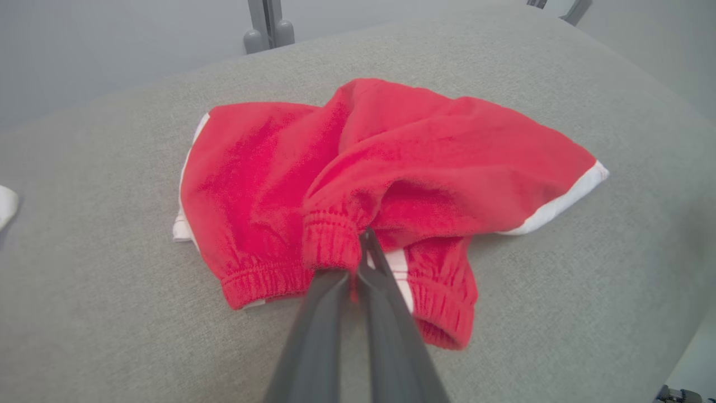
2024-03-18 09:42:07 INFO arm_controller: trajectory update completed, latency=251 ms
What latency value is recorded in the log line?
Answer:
251 ms
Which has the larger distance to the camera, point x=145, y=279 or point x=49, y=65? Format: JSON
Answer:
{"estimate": "point x=49, y=65"}
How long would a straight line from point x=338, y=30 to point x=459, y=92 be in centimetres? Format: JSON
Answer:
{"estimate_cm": 50.6}
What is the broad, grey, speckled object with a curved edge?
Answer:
A tabletop
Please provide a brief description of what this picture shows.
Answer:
A crumpled red garment with white trim lies on a grey tabletop, with the dark fingers of a gripper reaching towards it.
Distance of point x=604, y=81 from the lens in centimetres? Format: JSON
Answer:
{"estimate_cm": 36.9}
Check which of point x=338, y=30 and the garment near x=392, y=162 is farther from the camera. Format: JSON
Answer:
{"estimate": "point x=338, y=30"}
